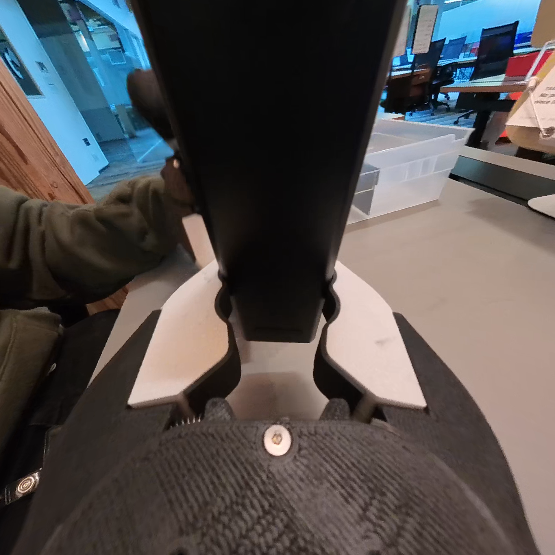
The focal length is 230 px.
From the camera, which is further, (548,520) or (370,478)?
(548,520)

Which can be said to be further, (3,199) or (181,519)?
(3,199)

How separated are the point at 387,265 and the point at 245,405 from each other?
222 mm

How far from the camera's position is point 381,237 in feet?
1.093

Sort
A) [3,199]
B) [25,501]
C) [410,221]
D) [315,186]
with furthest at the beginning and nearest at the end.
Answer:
[410,221] → [3,199] → [25,501] → [315,186]

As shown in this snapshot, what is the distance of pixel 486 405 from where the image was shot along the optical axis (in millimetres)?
161

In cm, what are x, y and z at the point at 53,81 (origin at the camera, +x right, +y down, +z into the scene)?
(-351.9, -308.2, 366.4)

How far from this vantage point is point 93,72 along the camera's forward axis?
4.056 metres

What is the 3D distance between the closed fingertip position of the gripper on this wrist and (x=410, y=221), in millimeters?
302

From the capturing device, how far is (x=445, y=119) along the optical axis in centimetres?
386.6

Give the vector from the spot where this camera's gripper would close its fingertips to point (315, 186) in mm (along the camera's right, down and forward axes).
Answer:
(11, -18, -78)

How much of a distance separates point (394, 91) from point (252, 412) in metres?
3.697

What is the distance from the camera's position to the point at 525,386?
0.167 m

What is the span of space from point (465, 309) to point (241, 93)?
0.872 feet

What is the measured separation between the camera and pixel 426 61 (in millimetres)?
2757

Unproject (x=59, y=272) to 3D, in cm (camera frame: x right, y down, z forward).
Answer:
(-26.1, -0.6, 27.9)

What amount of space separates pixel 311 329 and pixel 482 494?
0.088 meters

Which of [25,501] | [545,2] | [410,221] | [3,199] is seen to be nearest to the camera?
[25,501]

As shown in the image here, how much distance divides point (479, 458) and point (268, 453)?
1.82 inches

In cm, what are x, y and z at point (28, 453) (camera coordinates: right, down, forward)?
(-20.8, 14.7, 19.5)

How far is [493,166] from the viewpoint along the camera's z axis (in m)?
0.468

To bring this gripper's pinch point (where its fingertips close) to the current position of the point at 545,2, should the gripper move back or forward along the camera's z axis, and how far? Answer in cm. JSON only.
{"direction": "forward", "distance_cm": 102.8}

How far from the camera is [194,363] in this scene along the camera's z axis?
71mm

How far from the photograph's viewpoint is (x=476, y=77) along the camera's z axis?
128.35 inches

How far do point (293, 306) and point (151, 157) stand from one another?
581.0cm

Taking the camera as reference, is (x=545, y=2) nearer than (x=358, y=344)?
No

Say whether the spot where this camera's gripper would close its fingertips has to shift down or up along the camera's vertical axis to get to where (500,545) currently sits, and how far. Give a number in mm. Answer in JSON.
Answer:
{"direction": "down", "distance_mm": 53}
